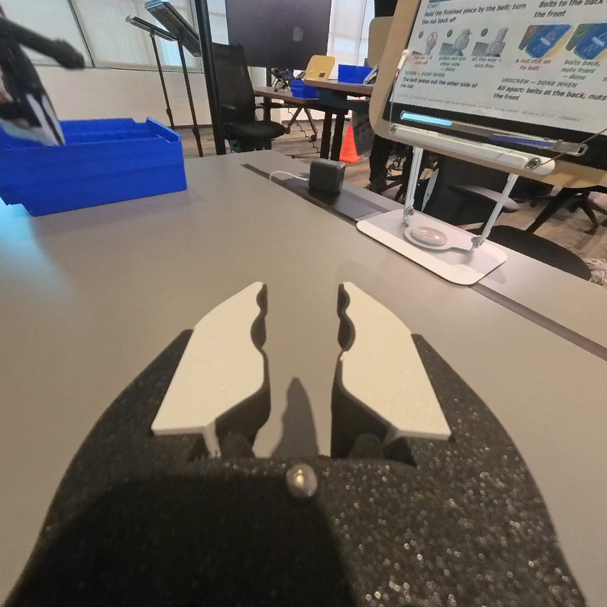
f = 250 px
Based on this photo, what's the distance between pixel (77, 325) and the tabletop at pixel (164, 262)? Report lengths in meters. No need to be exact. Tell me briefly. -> The direct distance between pixel (77, 325) and the tabletop at pixel (164, 262) works out to 0.13 meters.
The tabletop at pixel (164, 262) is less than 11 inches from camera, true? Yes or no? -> No.
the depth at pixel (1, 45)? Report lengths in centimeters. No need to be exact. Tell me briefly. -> The z-distance from the camera to pixel (1, 45) is 36 centimeters.
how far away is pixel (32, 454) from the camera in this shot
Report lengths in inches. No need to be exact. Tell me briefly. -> The range from the camera to pixel (32, 454) is 7 inches.
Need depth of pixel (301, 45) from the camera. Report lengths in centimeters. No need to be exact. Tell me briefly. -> Pixel (301, 45) has a depth from the camera of 369 centimeters.
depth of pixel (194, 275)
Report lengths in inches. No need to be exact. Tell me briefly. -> Pixel (194, 275) has a depth from the camera of 14 inches.
